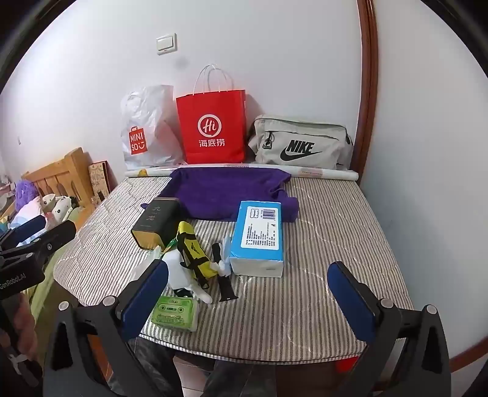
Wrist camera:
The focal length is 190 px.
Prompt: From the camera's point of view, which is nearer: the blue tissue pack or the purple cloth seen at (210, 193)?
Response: Pretty sure it's the blue tissue pack.

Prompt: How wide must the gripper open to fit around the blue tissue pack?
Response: Somewhere near 9 cm.

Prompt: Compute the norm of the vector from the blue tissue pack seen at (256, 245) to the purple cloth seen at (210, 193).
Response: About 28 cm.

